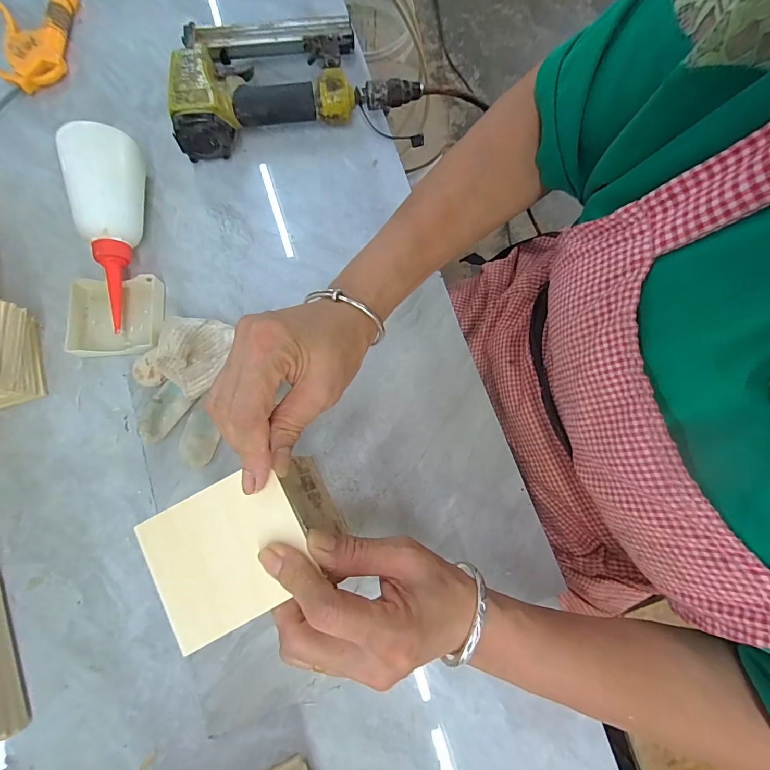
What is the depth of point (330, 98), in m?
0.369
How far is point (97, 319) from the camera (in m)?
0.343
